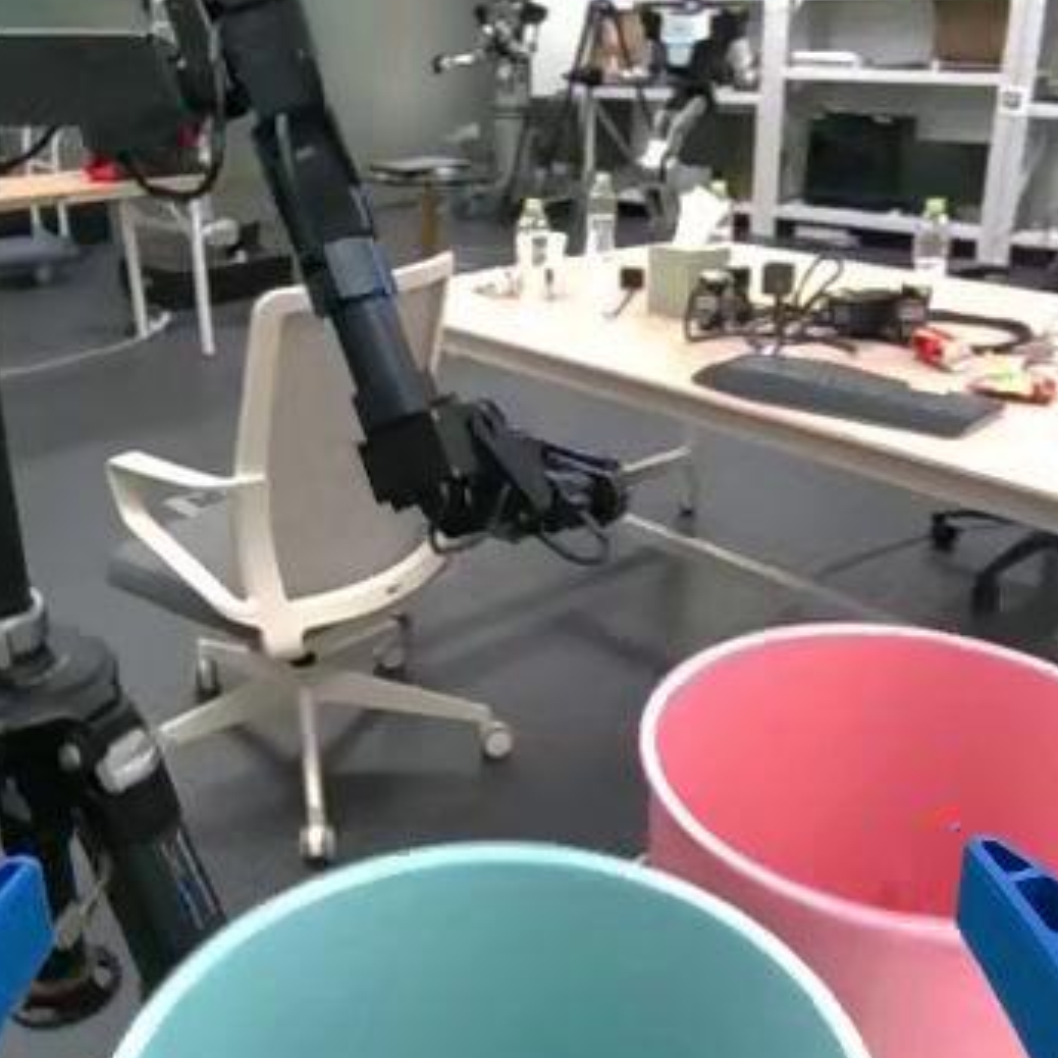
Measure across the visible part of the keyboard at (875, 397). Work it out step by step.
Physical size ≈ 42.4 cm
Edges: (710, 367), (986, 418)
Apparent size = √((986 - 710)² + (418 - 367)²) = 281 px
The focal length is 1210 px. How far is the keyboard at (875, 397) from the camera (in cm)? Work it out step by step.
Depth = focal length × physical size / apparent size = 1210 × 42.4 / 281 = 182.6 cm
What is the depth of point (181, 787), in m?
2.167
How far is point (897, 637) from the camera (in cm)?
43.4
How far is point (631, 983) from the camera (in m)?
0.315
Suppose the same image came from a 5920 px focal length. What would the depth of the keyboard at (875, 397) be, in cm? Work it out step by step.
Depth = focal length × physical size / apparent size = 5920 × 42.4 / 281 = 893.3 cm
